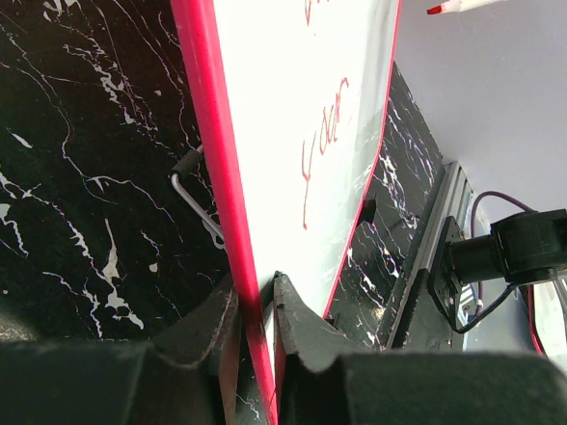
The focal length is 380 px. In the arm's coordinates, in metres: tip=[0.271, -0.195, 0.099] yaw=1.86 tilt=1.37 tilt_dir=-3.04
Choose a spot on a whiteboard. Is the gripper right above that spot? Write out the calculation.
Whiteboard: pixel (300, 67)
Where the gripper would land: (144, 318)
Gap right in the image ≈ -0.024 m (measured parallel to the ground, though from here the point appears right of the landing spot)
Gap up in the image ≈ 0.059 m
Image right, in the arm's axes = (cos(yaw), sin(yaw)) = (cos(1.86), sin(1.86)) = (-0.285, 0.958)
Image up, in the arm's axes = (-sin(yaw), cos(yaw)) = (-0.958, -0.285)
Move = gap right × image right + gap up × image up = -0.024 × (-0.285, 0.958) + 0.059 × (-0.958, -0.285) = (-0.050, -0.040) m
New position = tip + move = (0.271, -0.195) + (-0.050, -0.040) = (0.221, -0.235) m
Length of the move = √((-0.050)² + (-0.040)²) = 0.064 m
Lined up (within 0.02 m)? 0.064 ≥ 0.02, so no
